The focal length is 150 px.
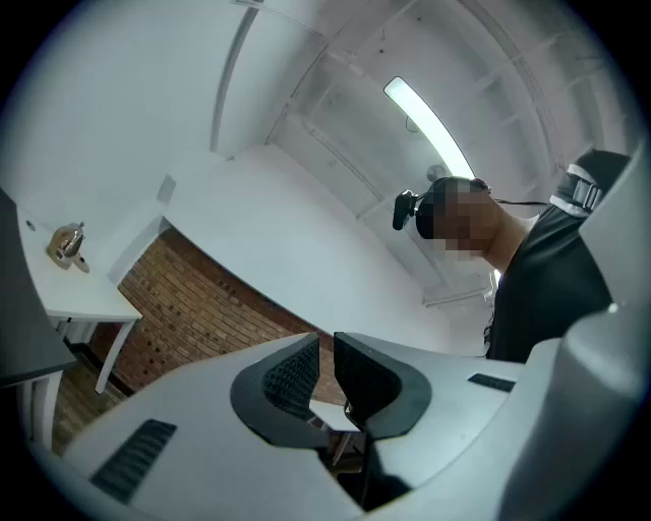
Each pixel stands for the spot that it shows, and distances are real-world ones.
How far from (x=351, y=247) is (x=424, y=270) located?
5.425 feet

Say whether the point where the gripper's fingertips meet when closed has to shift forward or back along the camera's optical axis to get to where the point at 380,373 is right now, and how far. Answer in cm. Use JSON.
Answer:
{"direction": "back", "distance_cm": 4.6}

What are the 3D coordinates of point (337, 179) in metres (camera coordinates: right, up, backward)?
(0.164, 1.085, -1.940)

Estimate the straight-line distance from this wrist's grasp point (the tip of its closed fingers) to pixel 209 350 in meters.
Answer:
1.434

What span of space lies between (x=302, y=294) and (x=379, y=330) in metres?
1.289

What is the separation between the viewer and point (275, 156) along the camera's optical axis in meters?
1.720

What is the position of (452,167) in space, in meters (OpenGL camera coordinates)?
(1.178, 0.856, -1.055)

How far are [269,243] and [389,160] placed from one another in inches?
65.05

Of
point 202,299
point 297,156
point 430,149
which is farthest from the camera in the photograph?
point 297,156

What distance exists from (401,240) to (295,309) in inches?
77.06

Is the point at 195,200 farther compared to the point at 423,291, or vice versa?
the point at 423,291

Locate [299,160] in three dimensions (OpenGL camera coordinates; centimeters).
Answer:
(-34.9, 136.3, -187.8)

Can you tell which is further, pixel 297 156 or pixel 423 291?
pixel 423 291

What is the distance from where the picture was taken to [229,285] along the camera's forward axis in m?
1.214

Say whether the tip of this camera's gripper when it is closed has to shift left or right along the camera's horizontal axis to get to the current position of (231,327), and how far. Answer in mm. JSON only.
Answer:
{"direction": "left", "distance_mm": 799}

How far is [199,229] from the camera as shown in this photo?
1.061 metres

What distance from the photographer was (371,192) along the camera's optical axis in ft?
6.305

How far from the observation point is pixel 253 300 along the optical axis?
51.06 inches

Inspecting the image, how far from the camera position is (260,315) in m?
1.291

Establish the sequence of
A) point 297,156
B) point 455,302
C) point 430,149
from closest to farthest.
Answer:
point 430,149, point 297,156, point 455,302

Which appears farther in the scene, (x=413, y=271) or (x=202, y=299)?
(x=413, y=271)

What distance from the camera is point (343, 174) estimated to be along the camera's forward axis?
186.0 cm

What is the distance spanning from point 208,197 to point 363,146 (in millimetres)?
1753

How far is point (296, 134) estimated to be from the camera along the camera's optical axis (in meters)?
1.626

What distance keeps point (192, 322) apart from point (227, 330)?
29.2 cm

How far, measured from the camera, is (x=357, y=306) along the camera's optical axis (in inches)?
72.87

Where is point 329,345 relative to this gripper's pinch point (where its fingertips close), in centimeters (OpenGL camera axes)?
(3.3, -84.5, -137.0)
